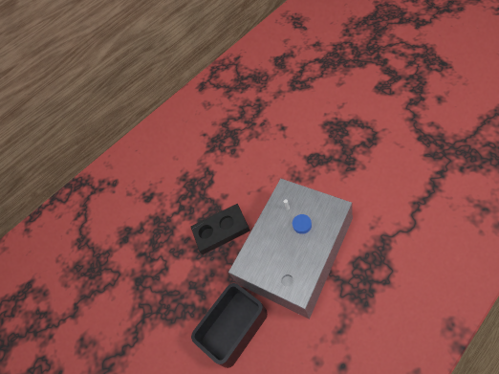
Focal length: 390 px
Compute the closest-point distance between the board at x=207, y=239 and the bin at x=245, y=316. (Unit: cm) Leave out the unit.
6.2

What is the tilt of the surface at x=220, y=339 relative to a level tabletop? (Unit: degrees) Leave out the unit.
0

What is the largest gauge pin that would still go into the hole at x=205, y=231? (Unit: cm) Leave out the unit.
1.9

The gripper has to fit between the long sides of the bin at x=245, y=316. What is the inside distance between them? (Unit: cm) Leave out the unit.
4.1

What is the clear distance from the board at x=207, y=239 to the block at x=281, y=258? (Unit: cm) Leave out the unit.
1.9

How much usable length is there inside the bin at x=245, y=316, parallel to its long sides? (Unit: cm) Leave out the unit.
6.5

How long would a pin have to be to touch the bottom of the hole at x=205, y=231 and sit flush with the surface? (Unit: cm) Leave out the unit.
1.1

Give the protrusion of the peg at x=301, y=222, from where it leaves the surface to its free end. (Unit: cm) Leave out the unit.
0.7

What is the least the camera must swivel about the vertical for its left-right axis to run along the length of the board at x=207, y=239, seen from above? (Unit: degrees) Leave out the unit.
23

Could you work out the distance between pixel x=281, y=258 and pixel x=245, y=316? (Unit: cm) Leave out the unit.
7.8

